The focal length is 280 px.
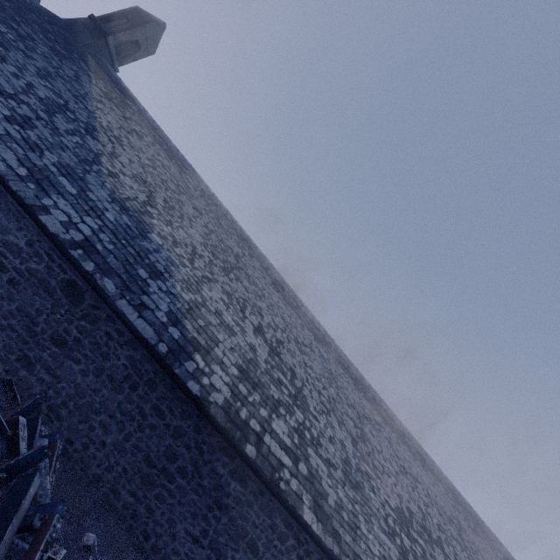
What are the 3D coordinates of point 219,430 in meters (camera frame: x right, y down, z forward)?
(-1.39, 3.44, 6.42)

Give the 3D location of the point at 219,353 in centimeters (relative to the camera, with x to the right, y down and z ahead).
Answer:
(-169, 205, 777)

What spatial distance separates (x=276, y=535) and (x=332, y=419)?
445 cm

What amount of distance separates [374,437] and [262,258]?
971cm

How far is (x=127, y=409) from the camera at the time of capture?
19.9ft

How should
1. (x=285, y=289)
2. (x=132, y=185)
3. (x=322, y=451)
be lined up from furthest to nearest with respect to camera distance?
(x=285, y=289) > (x=132, y=185) > (x=322, y=451)

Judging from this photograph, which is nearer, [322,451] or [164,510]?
[164,510]

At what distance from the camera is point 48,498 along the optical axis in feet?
14.6

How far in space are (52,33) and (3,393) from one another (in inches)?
562

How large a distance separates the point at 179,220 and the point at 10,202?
4.76 m

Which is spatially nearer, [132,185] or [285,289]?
[132,185]

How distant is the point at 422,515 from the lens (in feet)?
36.6

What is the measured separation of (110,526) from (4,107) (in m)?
10.1

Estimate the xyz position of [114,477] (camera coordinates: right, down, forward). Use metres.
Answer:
(-3.42, 4.07, 5.78)

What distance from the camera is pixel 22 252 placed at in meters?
6.02

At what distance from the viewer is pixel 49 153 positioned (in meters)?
7.42

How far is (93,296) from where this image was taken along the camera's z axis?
630 centimetres

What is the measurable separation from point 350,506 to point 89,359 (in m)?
8.18

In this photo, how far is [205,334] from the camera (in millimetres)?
7805

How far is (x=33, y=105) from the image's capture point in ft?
26.4

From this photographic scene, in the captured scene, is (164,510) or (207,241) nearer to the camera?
(164,510)

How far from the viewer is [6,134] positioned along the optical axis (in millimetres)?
6742

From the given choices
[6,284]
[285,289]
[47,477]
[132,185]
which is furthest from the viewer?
[285,289]
